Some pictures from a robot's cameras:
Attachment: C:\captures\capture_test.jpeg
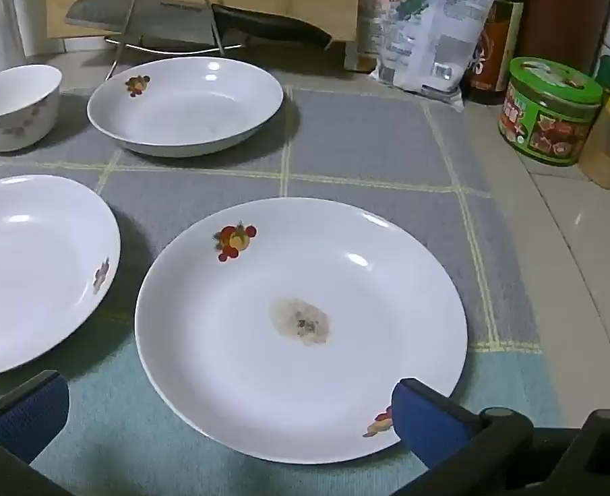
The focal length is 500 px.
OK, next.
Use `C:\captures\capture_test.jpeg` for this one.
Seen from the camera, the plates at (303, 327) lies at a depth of 0.289 m.
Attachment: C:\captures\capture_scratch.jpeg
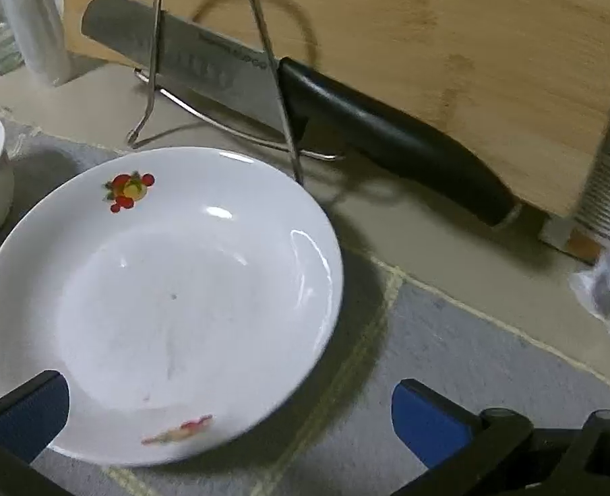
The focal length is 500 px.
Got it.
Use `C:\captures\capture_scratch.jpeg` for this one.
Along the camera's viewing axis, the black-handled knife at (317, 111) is 0.233 m out.
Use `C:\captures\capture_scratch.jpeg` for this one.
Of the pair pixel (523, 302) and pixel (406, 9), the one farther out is pixel (523, 302).
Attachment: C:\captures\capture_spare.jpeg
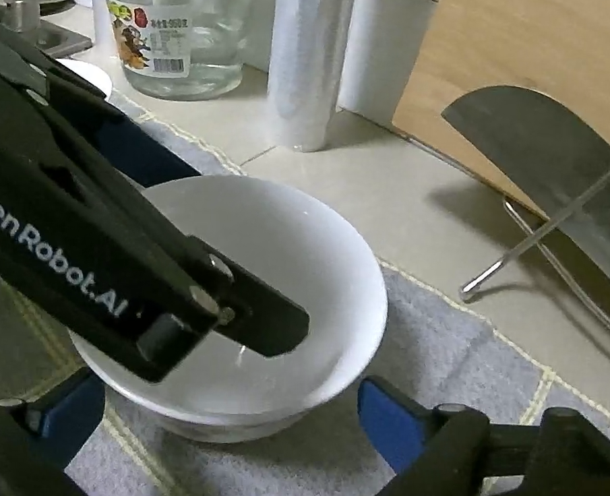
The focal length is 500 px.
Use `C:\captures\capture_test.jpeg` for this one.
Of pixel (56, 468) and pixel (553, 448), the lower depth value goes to pixel (553, 448).
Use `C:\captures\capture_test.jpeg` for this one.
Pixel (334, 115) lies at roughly 0.481 m from the camera.
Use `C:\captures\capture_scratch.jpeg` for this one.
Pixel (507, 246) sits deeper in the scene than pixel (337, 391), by 0.051 m.
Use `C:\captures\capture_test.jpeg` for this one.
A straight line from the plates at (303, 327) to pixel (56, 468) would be 0.158 m long.
